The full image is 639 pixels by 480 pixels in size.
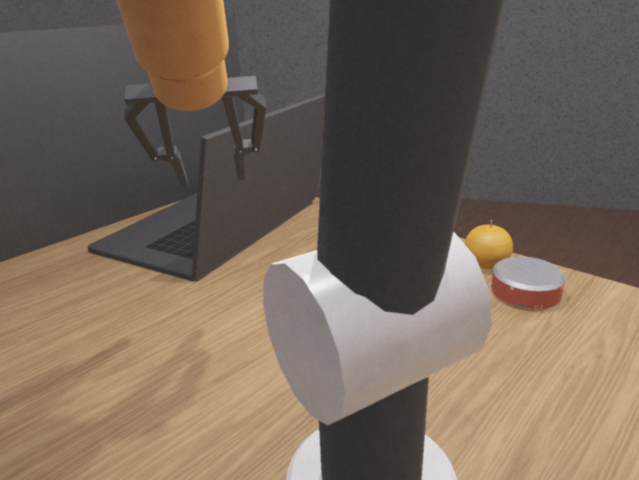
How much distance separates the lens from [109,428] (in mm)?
477

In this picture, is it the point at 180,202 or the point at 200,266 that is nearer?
the point at 200,266

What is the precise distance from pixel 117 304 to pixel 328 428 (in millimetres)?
442

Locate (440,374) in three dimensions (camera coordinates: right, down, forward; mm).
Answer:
(125, 139, 527)

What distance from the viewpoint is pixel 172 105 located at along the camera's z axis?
0.400 m

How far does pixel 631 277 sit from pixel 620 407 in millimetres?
1960

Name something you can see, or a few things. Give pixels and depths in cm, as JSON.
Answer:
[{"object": "laptop", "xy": [228, 198], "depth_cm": 70.4}, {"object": "can", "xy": [527, 283], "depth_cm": 61.7}]

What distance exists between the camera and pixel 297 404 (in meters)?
0.497

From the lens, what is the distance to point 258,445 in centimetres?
45.3

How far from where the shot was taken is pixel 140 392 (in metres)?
0.520

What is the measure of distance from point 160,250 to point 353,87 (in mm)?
636

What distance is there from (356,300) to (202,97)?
222mm

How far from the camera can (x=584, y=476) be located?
1.350 feet

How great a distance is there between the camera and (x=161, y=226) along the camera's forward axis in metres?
0.875

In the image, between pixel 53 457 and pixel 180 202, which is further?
pixel 180 202

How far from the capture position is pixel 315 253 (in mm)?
296

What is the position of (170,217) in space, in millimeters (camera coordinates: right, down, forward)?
(-266, -41, 913)

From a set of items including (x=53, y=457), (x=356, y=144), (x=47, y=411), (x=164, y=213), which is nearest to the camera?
(x=356, y=144)
